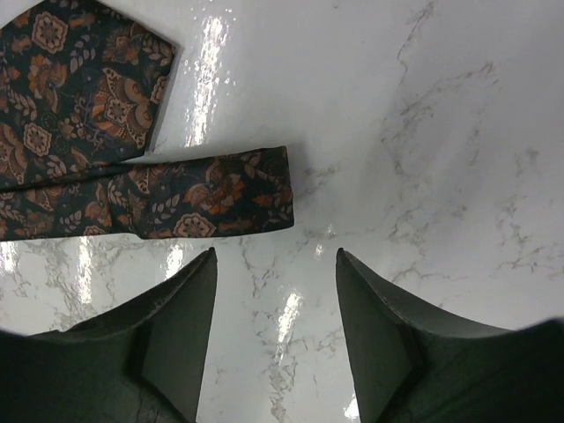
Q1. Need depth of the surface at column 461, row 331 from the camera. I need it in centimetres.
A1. Roughly 6.5 centimetres from the viewpoint.

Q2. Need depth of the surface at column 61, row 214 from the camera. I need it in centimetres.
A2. Roughly 19.9 centimetres from the viewpoint.

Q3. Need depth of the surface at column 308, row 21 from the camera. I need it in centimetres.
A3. Roughly 13.6 centimetres from the viewpoint.

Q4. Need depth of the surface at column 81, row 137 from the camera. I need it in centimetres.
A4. Roughly 17.4 centimetres from the viewpoint.

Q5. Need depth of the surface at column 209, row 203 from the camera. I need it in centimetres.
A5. Roughly 15.2 centimetres from the viewpoint.

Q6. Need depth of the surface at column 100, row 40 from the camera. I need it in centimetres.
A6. Roughly 15.4 centimetres from the viewpoint.

